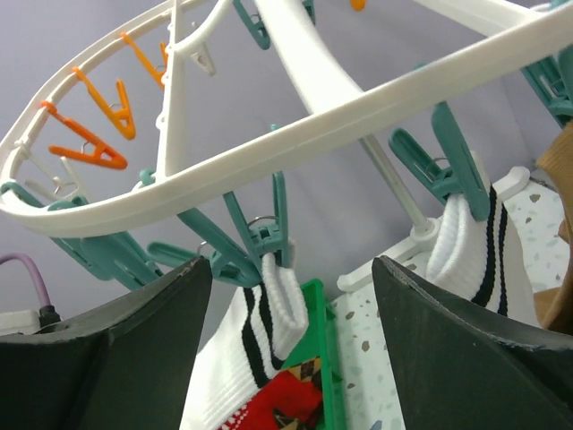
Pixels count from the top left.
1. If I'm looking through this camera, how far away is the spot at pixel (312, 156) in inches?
4.6
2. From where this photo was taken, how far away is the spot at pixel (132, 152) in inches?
21.7
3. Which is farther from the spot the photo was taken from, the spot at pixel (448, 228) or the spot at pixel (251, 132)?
spot at pixel (251, 132)
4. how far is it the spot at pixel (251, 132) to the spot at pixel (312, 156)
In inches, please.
18.3
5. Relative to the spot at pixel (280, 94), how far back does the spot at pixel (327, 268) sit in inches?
5.9
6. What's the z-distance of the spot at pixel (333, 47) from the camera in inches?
20.3
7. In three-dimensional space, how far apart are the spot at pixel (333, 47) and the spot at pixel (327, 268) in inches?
15.3
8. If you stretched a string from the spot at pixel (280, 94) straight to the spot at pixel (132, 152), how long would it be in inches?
9.8
